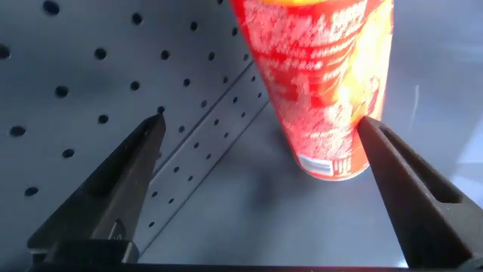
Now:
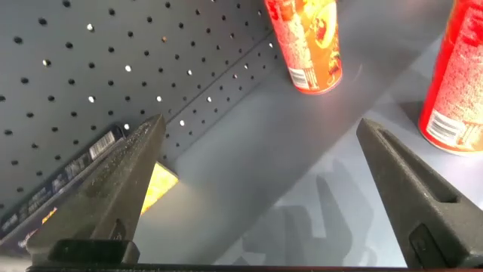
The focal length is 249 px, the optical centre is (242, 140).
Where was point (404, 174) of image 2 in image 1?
on the gripper
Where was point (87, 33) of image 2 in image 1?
out of view
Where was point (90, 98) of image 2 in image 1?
out of view
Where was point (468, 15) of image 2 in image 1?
out of view
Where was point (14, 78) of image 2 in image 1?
out of view
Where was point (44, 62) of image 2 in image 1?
out of view
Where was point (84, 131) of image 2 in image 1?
out of view
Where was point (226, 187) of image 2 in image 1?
out of view
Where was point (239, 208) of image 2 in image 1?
out of view
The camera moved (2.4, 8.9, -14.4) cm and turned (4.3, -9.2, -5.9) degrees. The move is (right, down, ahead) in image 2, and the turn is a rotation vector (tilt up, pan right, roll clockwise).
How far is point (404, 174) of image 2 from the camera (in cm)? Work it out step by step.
In image 1: it moves with the camera, so can't triangulate
Depth: about 8.8 cm
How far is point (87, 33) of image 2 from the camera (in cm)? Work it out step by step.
In image 1: out of view, so can't triangulate
Depth: about 22.9 cm
